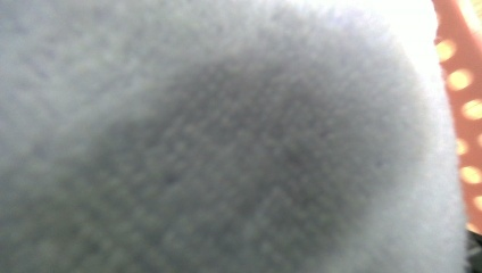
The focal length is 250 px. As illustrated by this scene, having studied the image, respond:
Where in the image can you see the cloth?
(227, 141)

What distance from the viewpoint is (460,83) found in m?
0.115
